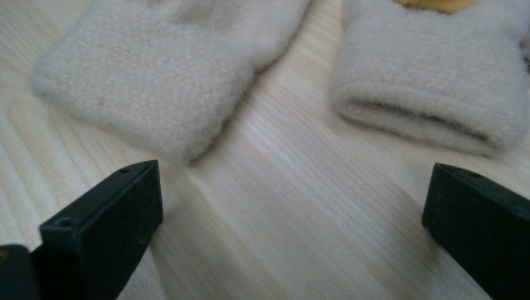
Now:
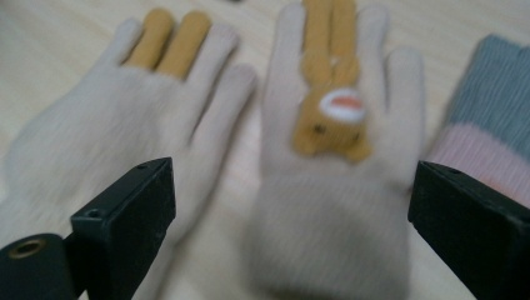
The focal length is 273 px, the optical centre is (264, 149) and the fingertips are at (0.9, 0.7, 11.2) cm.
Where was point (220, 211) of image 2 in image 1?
[300, 57]
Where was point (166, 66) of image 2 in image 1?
out of view
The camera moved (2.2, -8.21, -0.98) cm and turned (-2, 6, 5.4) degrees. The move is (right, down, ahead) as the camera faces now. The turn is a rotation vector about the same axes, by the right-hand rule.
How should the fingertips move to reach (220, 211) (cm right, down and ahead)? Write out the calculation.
Match in image 1: (300, 57)
Lens distortion: small
Corrected for the turn = (300, 57) rotated by (2, -6, -5.4) degrees = (262, 45)
Shift in y = 45 − 211 = -166 px
Pixels from centre = 45 − 149 = -104 px
Depth = (focal length × move down − pixels from centre × move ahead) / shift = (273 × (-8.21) − (-104) × (-0.98)) / (-166) = (-2241.33 − 101.92) / (-166) = -2343.25 / (-166) = 14.1 cm
Right of the camera = (x − centre x) × depth / focal length = (220 − 264) × 14.1 / 273 = -2.3 cm
Down from the camera = (y − centre y) × depth / focal length = (211 − 149) × 14.1 / 273 = 3.2 cm
Offset = (right, down, depth) − fingertips = (-2.3, 3.2, 14.1) − (0.9, 0.7, 11.2) = (-3.2, 2.5, 2.9) cm
Would closing now pinch that exact spot? no
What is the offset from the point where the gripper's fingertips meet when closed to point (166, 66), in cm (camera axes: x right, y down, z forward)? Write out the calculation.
Match in image 1: out of view, so can't triangulate
Depth by eye ≈ 16.4 cm
Right of the camera = (x − centre x) × depth / focal length = (166 − 264) × 16.4 / 273 = -5.9 cm
Down from the camera = (y − centre y) × depth / focal length = (66 − 149) × 16.4 / 273 = -5.0 cm
Offset = (right, down, depth) − fingertips = (-5.9, -5.0, 16.4) − (0.9, 0.7, 11.2) = (-6.8, -5.7, 5.2) cm
Would closing now pinch that exact spot? no
